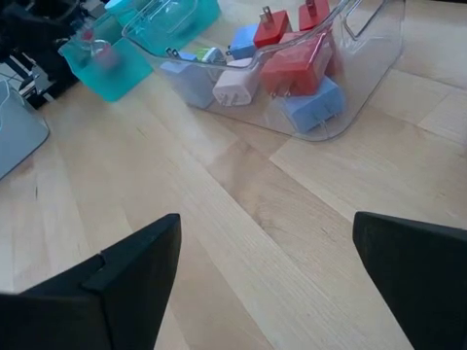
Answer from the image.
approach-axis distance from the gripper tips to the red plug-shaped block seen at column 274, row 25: 24.0 centimetres
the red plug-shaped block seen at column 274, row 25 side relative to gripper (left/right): right
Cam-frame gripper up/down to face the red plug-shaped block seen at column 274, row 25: up
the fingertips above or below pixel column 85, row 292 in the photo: above
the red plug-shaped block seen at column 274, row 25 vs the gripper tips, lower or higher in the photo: higher
